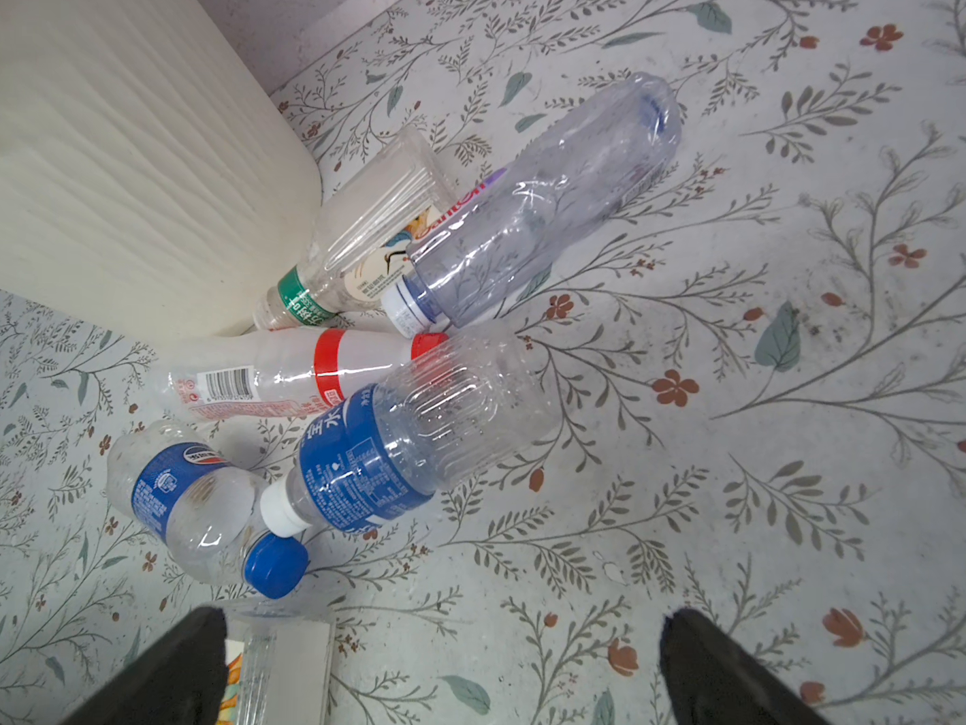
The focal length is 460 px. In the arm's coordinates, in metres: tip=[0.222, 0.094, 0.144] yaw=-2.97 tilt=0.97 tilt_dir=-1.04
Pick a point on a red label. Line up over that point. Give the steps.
Red label: pixel (327, 344)
Spot straight below the gripper: (581, 610)
Offset right in the picture ≈ -0.123 m
Offset up in the picture ≈ 0.134 m
Picture right, in the arm's axes = (cos(yaw), sin(yaw)) = (cos(-2.97), sin(-2.97)) = (-0.985, -0.171)
Picture up, in the arm's axes = (-sin(yaw), cos(yaw)) = (0.171, -0.985)
Move = offset right · picture right + offset up · picture up = -0.123 · (-0.985, -0.171) + 0.134 · (0.171, -0.985) = (0.144, -0.111) m
New position = tip + move = (0.222, 0.094) + (0.144, -0.111) = (0.366, -0.017) m
Distance to move = √(0.144² + (-0.111)²) = 0.182 m
Lined up already (within 0.02 m)? 0.182 ≥ 0.02, so no
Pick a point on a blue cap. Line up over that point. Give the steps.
Blue cap: pixel (278, 557)
Spot straight below the gripper: (581, 610)
Offset right in the picture ≈ -0.151 m
Offset up in the picture ≈ 0.024 m
Picture right, in the arm's axes = (cos(yaw), sin(yaw)) = (cos(-2.97), sin(-2.97)) = (-0.985, -0.171)
Picture up, in the arm's axes = (-sin(yaw), cos(yaw)) = (0.171, -0.985)
Move = offset right · picture right + offset up · picture up = -0.151 · (-0.985, -0.171) + 0.024 · (0.171, -0.985) = (0.153, 0.002) m
New position = tip + move = (0.222, 0.094) + (0.153, 0.002) = (0.375, 0.096) m
Distance to move = √(0.153² + 0.002²) = 0.153 m
Lined up already (within 0.02 m)? 0.153 ≥ 0.02, so no
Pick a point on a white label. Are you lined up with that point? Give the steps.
White label: pixel (223, 387)
Spot straight below the gripper: (581, 610)
Offset right in the picture ≈ -0.196 m
Offset up in the picture ≈ 0.118 m
Picture right, in the arm's axes = (cos(yaw), sin(yaw)) = (cos(-2.97), sin(-2.97)) = (-0.985, -0.171)
Picture up, in the arm's axes = (-sin(yaw), cos(yaw)) = (0.171, -0.985)
Move = offset right · picture right + offset up · picture up = -0.196 · (-0.985, -0.171) + 0.118 · (0.171, -0.985) = (0.213, -0.083) m
New position = tip + move = (0.222, 0.094) + (0.213, -0.083) = (0.435, 0.011) m
Distance to move = √(0.213² + (-0.083)²) = 0.229 m
Lined up (within 0.02 m)? 0.229 ≥ 0.02, so no
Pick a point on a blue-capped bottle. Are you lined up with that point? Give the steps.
Blue-capped bottle: pixel (191, 497)
Spot straight below the gripper: (581, 610)
Offset right in the picture ≈ -0.203 m
Offset up in the picture ≈ 0.054 m
Picture right, in the arm's axes = (cos(yaw), sin(yaw)) = (cos(-2.97), sin(-2.97)) = (-0.985, -0.171)
Picture up, in the arm's axes = (-sin(yaw), cos(yaw)) = (0.171, -0.985)
Move = offset right · picture right + offset up · picture up = -0.203 · (-0.985, -0.171) + 0.054 · (0.171, -0.985) = (0.209, -0.018) m
New position = tip + move = (0.222, 0.094) + (0.209, -0.018) = (0.431, 0.076) m
Distance to move = √(0.209² + (-0.018)²) = 0.210 m
Lined up (within 0.02 m)? 0.210 ≥ 0.02, so no
